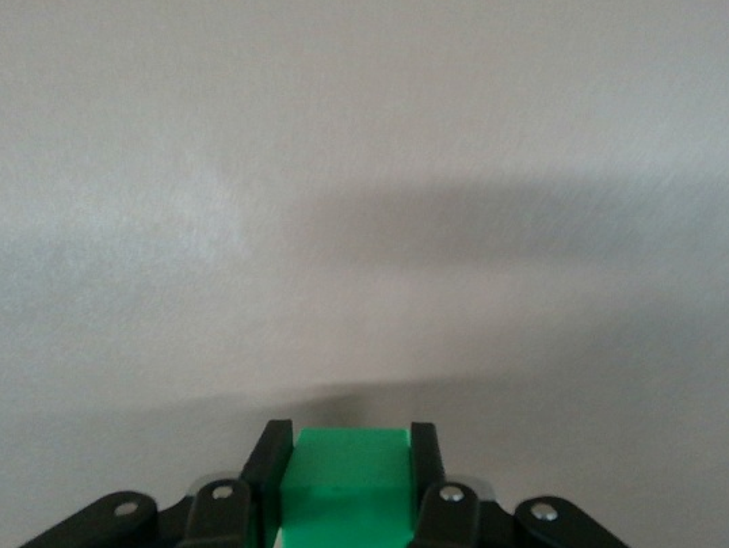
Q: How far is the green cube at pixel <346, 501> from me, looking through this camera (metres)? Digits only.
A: 0.133
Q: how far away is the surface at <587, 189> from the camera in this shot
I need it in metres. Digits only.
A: 0.184
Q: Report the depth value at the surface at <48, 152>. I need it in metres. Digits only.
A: 0.188
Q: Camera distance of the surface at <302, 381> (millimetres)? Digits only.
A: 192
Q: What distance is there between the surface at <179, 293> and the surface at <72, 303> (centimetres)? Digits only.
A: 3.9
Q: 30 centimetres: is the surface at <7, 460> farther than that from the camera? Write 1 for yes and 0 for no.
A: 0
